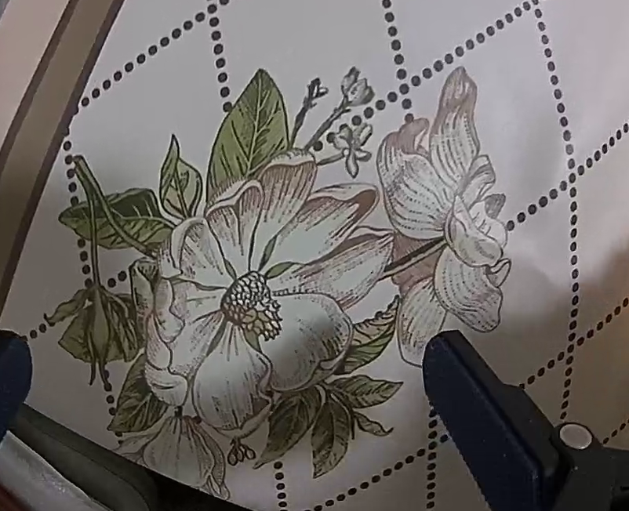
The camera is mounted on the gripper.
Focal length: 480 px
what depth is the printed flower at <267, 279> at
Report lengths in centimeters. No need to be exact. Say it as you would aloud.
fifteen centimetres
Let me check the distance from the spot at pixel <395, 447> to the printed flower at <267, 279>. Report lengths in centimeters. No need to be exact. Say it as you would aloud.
eight centimetres
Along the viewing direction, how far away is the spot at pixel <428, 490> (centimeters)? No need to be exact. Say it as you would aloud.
seventeen centimetres
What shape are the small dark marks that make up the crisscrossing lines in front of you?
Round dots
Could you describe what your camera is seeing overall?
I see a pale surface decorated with large whitish blossoms and green leaves, with lines of dark dots crossing behind them. Dark blue jaw tips reach in from the left and right sides, and the lighting is fairly dim.
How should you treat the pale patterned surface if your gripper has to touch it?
Touch it lightly with the jaw tips and avoid dragging them, so the surface isn't scratched or creased.
